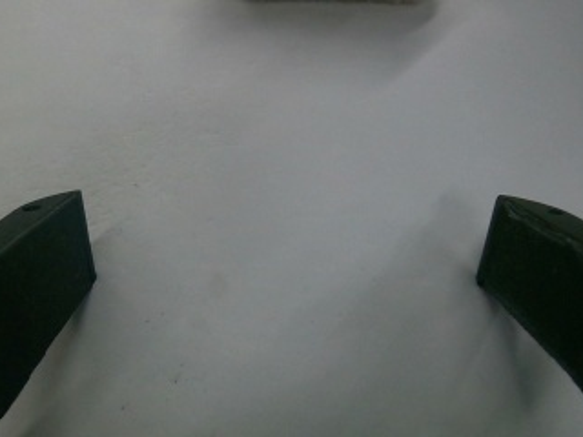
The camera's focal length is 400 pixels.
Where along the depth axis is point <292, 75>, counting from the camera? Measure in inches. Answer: 4.9 in
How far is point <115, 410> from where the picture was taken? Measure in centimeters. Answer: 7.9 cm
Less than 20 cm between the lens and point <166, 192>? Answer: yes
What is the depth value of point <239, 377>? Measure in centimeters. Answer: 8.5 cm
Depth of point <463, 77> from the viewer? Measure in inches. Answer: 5.2 in
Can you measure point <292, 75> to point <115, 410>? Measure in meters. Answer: 0.103 m
